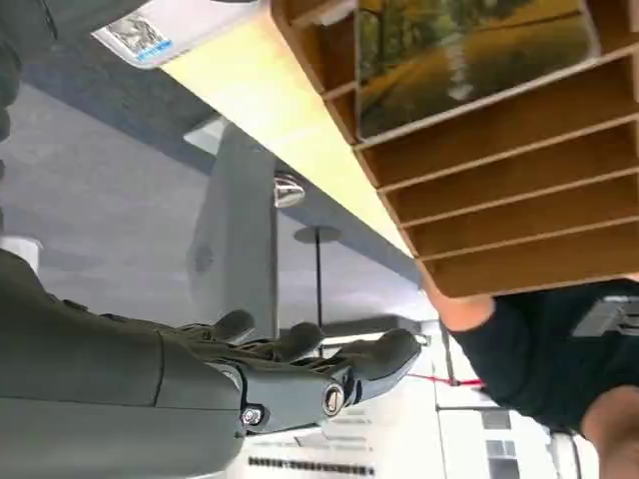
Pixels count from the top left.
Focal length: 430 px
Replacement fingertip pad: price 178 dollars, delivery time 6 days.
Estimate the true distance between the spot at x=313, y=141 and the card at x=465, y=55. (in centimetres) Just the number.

23.7

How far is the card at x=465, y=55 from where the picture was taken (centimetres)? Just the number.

10.7

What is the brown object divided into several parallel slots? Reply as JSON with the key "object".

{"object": "wooden organizer"}

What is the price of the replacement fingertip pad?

178 dollars

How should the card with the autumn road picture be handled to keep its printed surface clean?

Hold it by its edges and avoid touching the printed face.

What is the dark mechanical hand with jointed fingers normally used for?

Gripping and moving objects

